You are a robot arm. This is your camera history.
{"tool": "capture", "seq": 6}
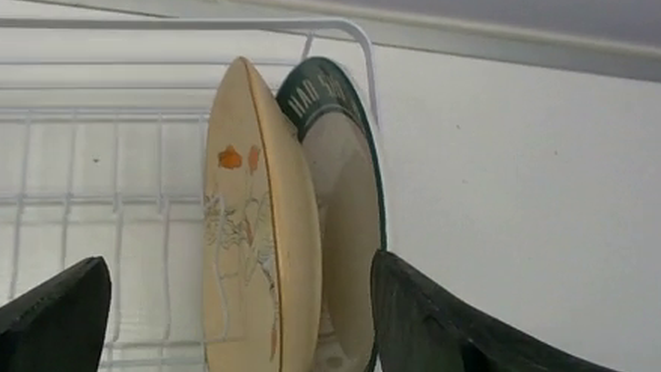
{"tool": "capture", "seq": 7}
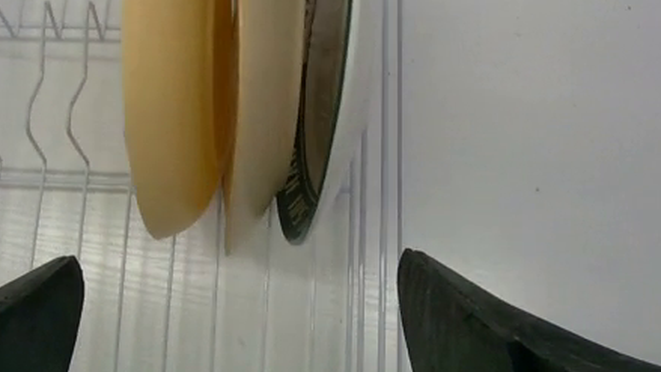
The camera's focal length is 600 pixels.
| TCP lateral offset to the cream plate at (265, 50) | Right by 8 millimeters. |
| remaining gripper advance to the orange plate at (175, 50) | 95 millimeters. |
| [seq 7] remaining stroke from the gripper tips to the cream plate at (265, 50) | 92 millimeters. |
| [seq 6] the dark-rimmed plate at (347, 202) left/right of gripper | Right. |
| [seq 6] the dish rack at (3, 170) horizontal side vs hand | Left. |
